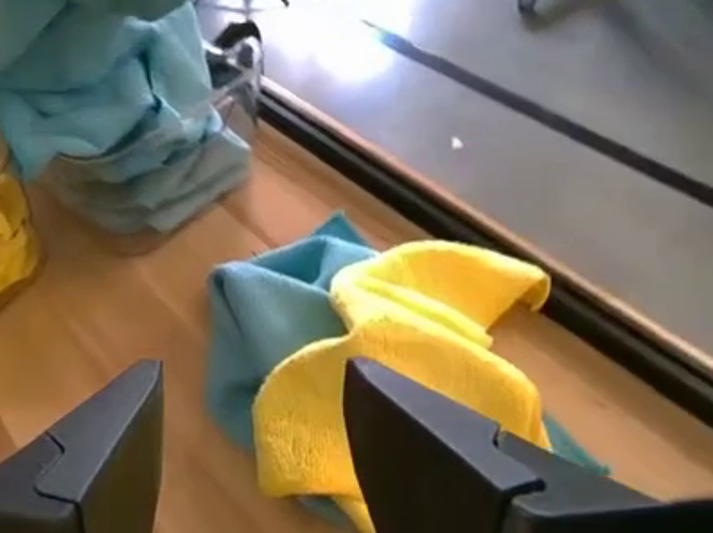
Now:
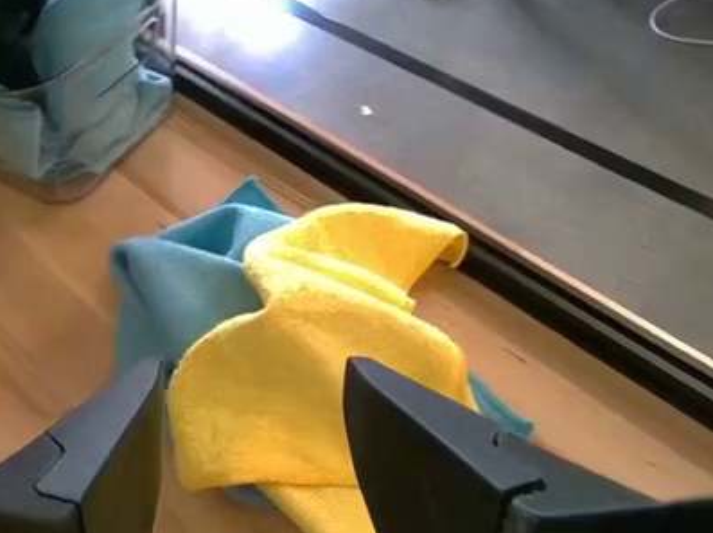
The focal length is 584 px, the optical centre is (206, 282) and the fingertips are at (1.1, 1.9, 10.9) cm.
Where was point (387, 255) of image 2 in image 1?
[466, 293]
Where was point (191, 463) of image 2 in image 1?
[272, 472]
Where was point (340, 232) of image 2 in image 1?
[422, 268]
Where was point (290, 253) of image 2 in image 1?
[373, 285]
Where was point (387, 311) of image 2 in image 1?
[463, 345]
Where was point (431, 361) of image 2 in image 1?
[505, 397]
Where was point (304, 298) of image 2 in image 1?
[385, 328]
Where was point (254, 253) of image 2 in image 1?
[340, 283]
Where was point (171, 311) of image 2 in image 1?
[261, 332]
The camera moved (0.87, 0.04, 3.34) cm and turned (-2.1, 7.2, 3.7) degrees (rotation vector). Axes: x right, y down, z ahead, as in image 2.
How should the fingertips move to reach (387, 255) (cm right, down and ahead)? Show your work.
Match in image 1: (466, 293)
Lens distortion: small
Corrected for the turn = (466, 293) rotated by (2.1, -7.2, -3.7) degrees = (382, 258)
Disparity in x = 382 - 387 = -5 px, too small to triangulate
Estimated depth ≈ 34.4 cm
Right of the camera = (x - centre x) · depth / focal length = (387 - 206) · 34.4 / 584 = 10.7 cm
Down from the camera = (y - centre y) · depth / focal length = (255 - 282) · 34.4 / 584 = -1.6 cm
From the fingertips = (right, down, depth) - fingertips = (10.7, -1.6, 34.4) - (1.1, 1.9, 10.9) = (9.6, -3.5, 23.5) cm
Is that point where the fingertips would close? no
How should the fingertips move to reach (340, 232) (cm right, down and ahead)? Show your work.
Match in image 1: (422, 268)
Lens distortion: small
Corrected for the turn = (422, 268) rotated by (2.1, -7.2, -3.7) degrees = (340, 236)
Disparity in y = 236 - 232 = 4 px, too small to triangulate
Estimated depth ≈ 34.6 cm
Right of the camera = (x - centre x) · depth / focal length = (340 - 206) · 34.6 / 584 = 7.9 cm
Down from the camera = (y - centre y) · depth / focal length = (232 - 282) · 34.6 / 584 = -3.0 cm
From the fingertips = (right, down, depth) - fingertips = (7.9, -3.0, 34.6) - (1.1, 1.9, 10.9) = (6.8, -4.9, 23.7) cm
Is that point where the fingertips would close? no
